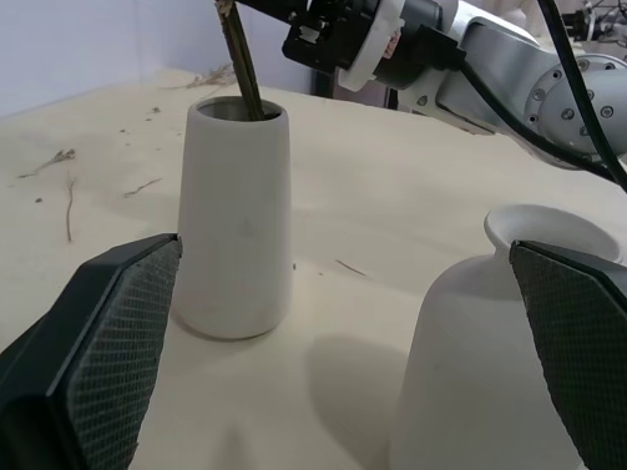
Question: How much distance lies between the point at (405, 4) and the point at (301, 352), point to point, in cm?
Answer: 19.2

Question: How much distance lies between the point at (301, 431) and the point at (588, 388), point to point, in cm?
Answer: 18.2

Question: How much distance lies between the point at (283, 163) and the point at (312, 463), point to point, in cm?
Answer: 14.4

Question: Between the point at (588, 388) and the point at (283, 163), which is at greater depth?
Answer: point at (283, 163)

Question: Give me the range from the camera to the point at (247, 129). (in cm)
Answer: 22.4

Question: What's the range from the camera to the point at (301, 431), in cm?
Answer: 23.6

